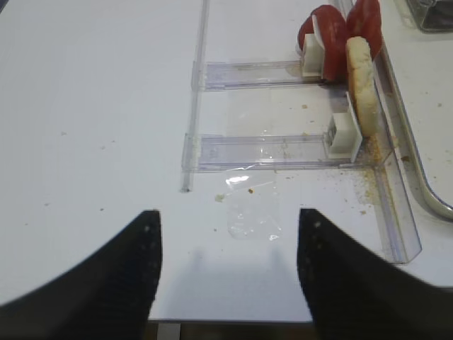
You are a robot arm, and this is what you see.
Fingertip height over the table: 0.157 m
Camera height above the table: 0.273 m
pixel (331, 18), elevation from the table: 0.055 m
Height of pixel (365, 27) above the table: 0.051 m
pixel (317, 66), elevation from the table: 0.017 m
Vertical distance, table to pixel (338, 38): 0.053 m
